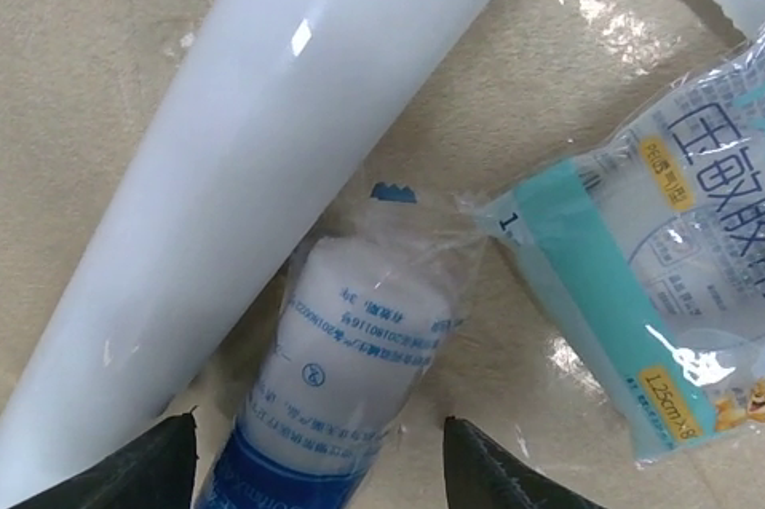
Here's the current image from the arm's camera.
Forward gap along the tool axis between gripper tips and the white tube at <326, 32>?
Approx. 0.3 inches.
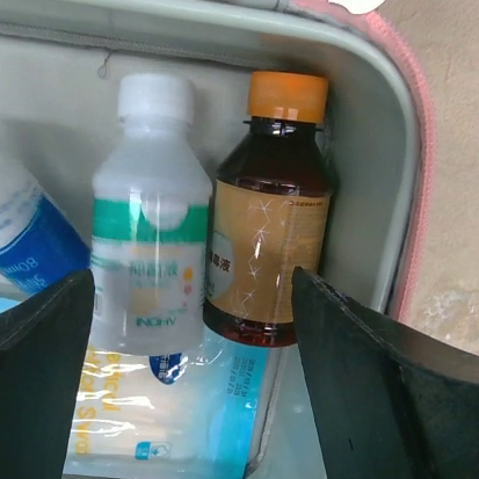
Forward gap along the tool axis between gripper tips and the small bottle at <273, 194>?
Approx. 1.1 inches.
